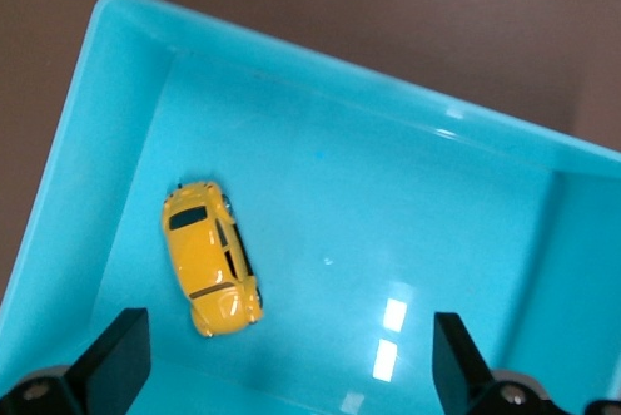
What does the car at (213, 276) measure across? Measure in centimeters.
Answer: I'd say 4.5cm.
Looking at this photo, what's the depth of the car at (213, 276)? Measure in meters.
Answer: I'd say 0.313m.
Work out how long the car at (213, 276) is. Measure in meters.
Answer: About 0.103m, I think.
